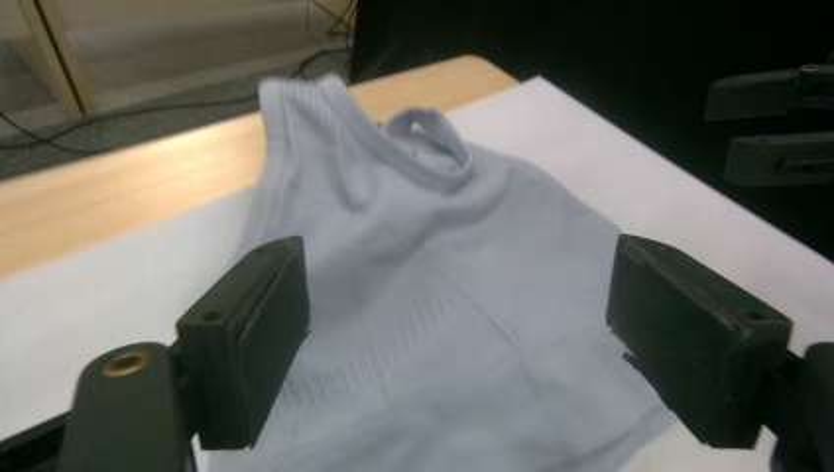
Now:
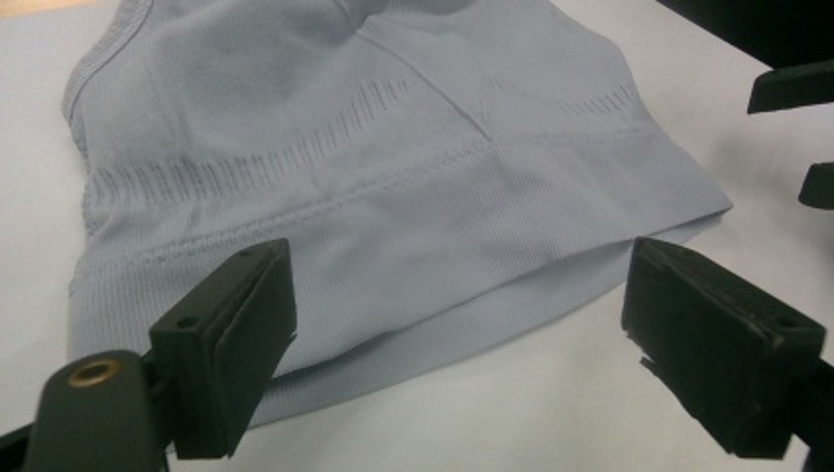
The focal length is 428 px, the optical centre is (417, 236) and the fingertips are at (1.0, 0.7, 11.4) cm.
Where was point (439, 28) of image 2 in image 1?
[475, 242]
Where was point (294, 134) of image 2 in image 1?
[367, 348]
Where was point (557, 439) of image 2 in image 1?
out of view
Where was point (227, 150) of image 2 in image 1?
[317, 366]
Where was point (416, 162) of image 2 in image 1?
[461, 372]
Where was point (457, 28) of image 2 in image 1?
[489, 235]
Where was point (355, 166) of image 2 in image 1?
[414, 377]
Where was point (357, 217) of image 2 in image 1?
[416, 423]
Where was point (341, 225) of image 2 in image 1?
[404, 430]
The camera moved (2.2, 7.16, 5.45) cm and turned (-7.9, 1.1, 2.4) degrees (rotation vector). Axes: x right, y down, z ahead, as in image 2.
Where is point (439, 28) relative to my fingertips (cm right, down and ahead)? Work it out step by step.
Same point in image 1: (475, 242)
Lens distortion: small
With the camera's turn undone = (475, 242) rotated by (7.9, -1.1, -2.4) degrees = (466, 180)
Shift in y = 180 - 28 = 152 px
Pixels from centre = 180 - 236 = -56 px
Depth = (focal length · move down - pixels from centre · move ahead) / shift = (428 · 7.16 - (-56) · 5.45) / 152 = (3064.48 - (-305.2)) / 152 = 3369.68 / 152 = 22.2 cm
Right of the camera = (x - centre x) · depth / focal length = (439 - 417) · 22.2 / 428 = 1.1 cm
Down from the camera = (y - centre y) · depth / focal length = (28 - 236) · 22.2 / 428 = -10.8 cm
From the fingertips = (right, down, depth) - fingertips = (1.1, -10.8, 22.2) - (1.0, 0.7, 11.4) = (0.1, -11.5, 10.8) cm
Between the fingers? no
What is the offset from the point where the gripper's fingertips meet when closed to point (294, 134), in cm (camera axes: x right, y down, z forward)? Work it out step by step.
Same point in image 1: (367, 348)
Lens distortion: small
With the camera's turn undone = (367, 348) rotated by (7.9, -1.1, -2.4) degrees = (363, 289)
Shift in y = 289 - 134 = 155 px
Pixels from centre = 289 - 236 = 53 px
Depth = (focal length · move down - pixels from centre · move ahead) / shift = (428 · 7.16 - 53 · 5.45) / 155 = (3064.48 - 288.85) / 155 = 2775.63 / 155 = 17.9 cm
Right of the camera = (x - centre x) · depth / focal length = (294 - 417) · 17.9 / 428 = -5.1 cm
Down from the camera = (y - centre y) · depth / focal length = (134 - 236) · 17.9 / 428 = -4.3 cm
From the fingertips = (right, down, depth) - fingertips = (-5.1, -4.3, 17.9) - (1.0, 0.7, 11.4) = (-6.1, -5.0, 6.5) cm
Between the fingers? no
